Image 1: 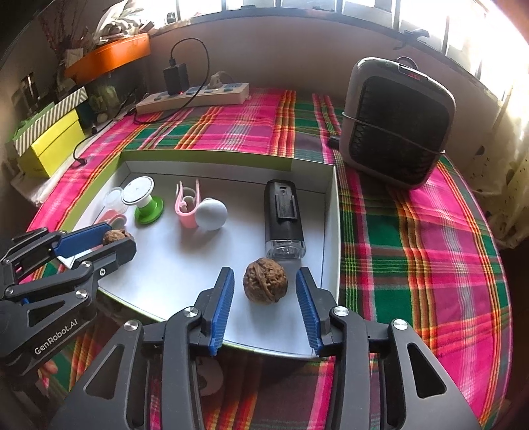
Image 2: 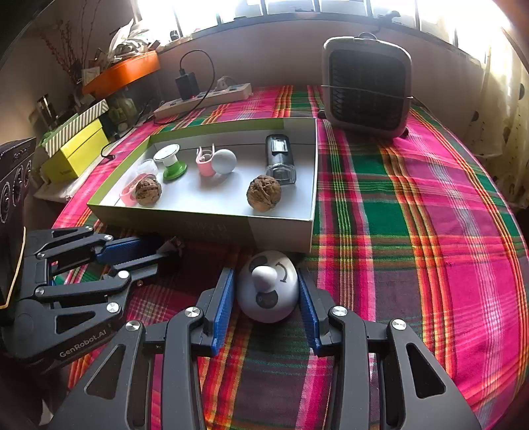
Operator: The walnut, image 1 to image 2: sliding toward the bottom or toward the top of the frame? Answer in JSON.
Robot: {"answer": "toward the top"}
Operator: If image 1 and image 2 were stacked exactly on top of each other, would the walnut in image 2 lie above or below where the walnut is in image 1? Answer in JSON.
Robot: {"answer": "above"}
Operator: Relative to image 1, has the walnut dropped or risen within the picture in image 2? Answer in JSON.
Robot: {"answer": "risen"}
